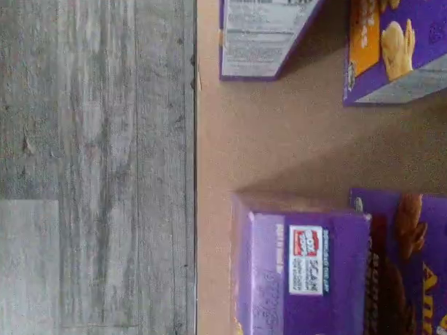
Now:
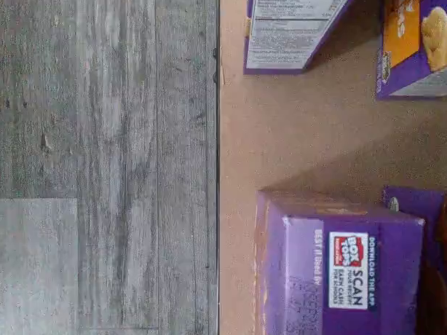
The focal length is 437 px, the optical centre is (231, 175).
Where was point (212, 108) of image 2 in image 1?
[190, 113]
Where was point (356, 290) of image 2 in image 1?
[312, 278]
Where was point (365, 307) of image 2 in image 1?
[320, 292]
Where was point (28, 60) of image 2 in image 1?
[9, 65]
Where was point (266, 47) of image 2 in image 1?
[239, 56]
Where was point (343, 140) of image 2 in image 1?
[314, 143]
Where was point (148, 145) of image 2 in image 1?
[128, 148]
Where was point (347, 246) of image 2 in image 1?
[305, 238]
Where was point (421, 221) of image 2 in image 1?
[369, 216]
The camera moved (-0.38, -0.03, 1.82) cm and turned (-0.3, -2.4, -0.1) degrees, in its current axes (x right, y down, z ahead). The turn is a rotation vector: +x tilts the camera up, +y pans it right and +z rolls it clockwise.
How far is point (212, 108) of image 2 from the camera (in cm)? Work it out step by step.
In image 1: (190, 113)
Lens distortion: small
Without the rotation = (190, 113) rotated by (0.3, 2.4, 0.1) degrees = (208, 111)
Shift in x = 208 - 212 = -4 px, too small to triangulate
Depth ≈ 41.8 cm
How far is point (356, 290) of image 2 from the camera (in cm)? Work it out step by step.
In image 1: (312, 278)
Lens distortion: small
Without the rotation = (312, 278) rotated by (0.3, 2.4, 0.1) degrees = (331, 277)
Shift in x = 331 - 356 = -25 px
Pixels from centre = 331 - 231 = 100 px
Depth = (focal length * move right - pixels from centre * move ahead) / shift = (437 * (-0.38) - 100 * 1.82) / (-25) = (-166.06 - 182) / (-25) = -348.06 / (-25) = 13.9 cm
